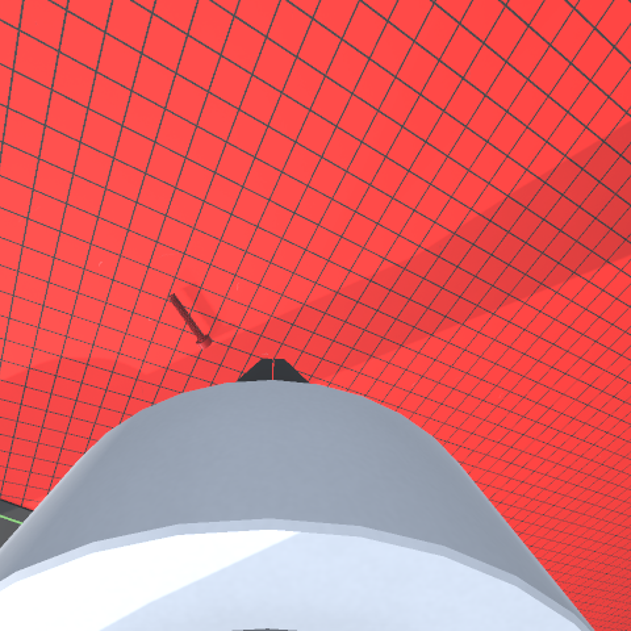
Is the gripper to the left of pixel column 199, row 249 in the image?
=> No
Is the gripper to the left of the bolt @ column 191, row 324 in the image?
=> No
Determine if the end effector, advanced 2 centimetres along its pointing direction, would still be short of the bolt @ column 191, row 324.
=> No
